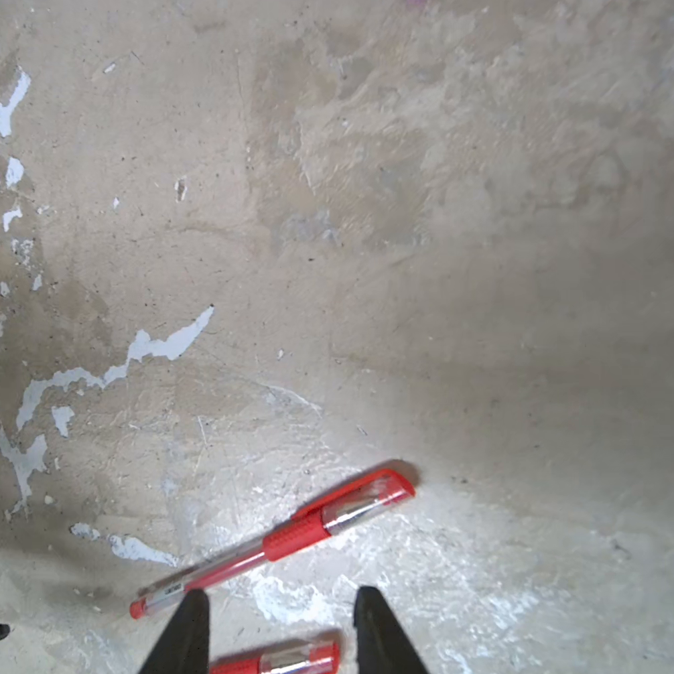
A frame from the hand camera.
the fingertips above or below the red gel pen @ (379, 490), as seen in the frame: Below.
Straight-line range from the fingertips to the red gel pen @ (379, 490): 3.3 in.
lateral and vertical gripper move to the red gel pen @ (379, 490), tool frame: 1.5 in to the right and 1.1 in down.
